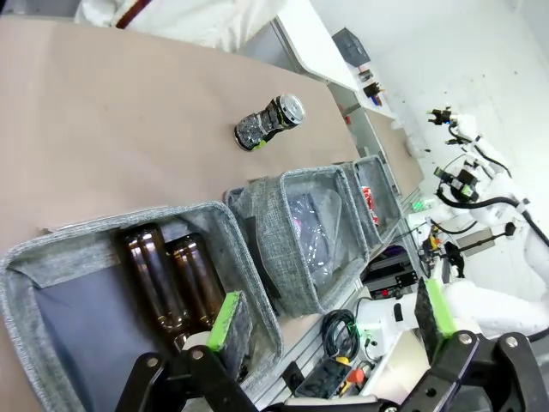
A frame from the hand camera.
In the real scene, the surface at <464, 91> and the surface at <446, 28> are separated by 0.7 m, point to point.
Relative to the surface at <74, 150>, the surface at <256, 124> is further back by 0.2 m.
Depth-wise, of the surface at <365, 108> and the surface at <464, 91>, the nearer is the surface at <365, 108>.
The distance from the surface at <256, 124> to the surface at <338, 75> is 0.9 m.
